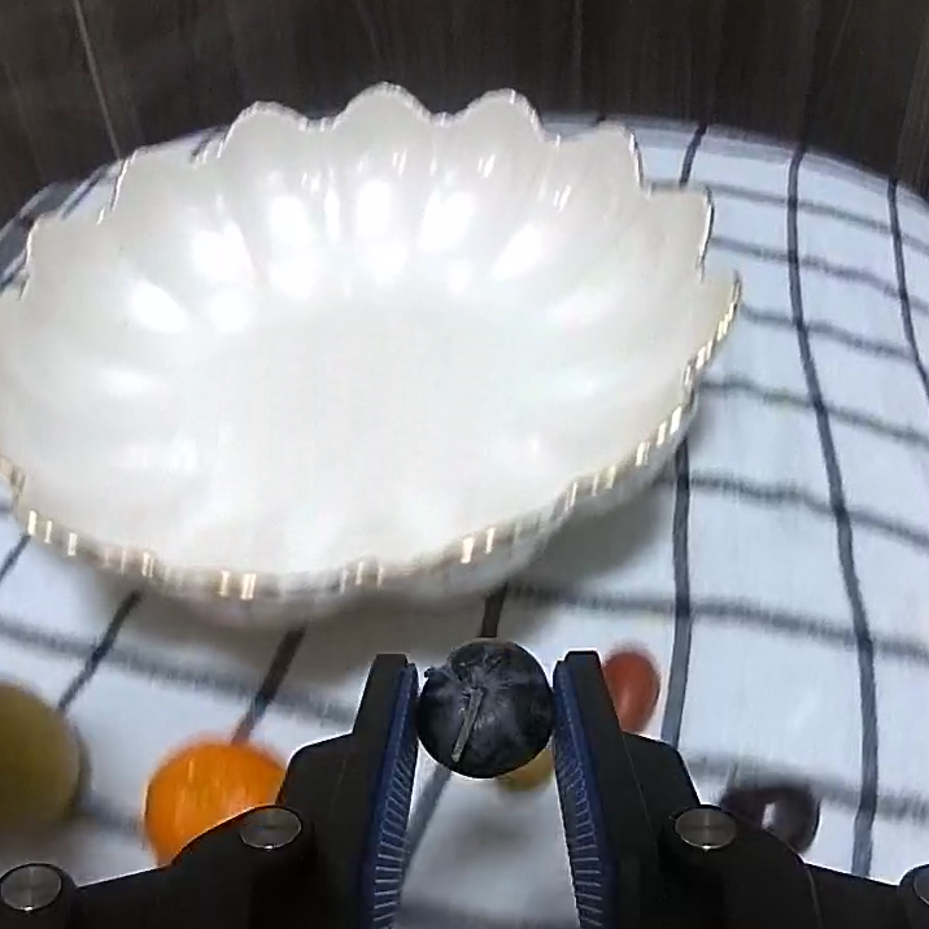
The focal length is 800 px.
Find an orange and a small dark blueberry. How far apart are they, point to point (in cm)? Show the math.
Orange: at (209, 781), depth ≈ 17.9 cm
Small dark blueberry: at (483, 711), depth ≈ 11.2 cm
Gap across the image ≈ 8.0 cm
Depth gap = 17.9 - 11.2 = 6.7 cm
Distance = √(gap across the image² + depth gap²) = √(8.0² + 6.7²) = 10.4 cm
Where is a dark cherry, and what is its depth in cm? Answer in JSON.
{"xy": [779, 805], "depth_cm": 18.0}
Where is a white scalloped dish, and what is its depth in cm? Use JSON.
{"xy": [353, 354], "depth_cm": 32.8}
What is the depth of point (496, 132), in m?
0.35
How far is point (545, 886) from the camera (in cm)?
18.9
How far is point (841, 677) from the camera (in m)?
0.22
